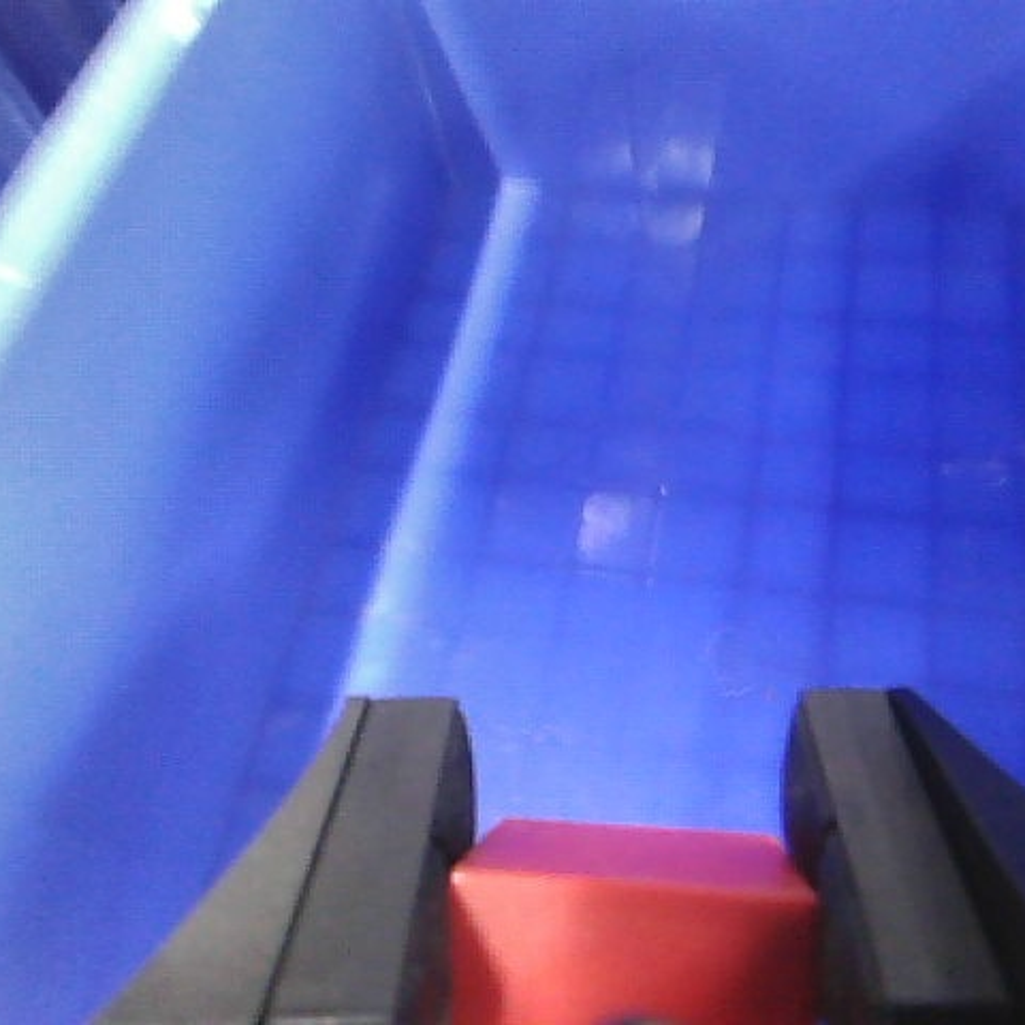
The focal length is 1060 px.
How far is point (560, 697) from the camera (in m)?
0.355
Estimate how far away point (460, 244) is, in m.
0.465
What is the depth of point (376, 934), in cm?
7.9
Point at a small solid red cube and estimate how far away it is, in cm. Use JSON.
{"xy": [584, 923], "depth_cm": 9.2}
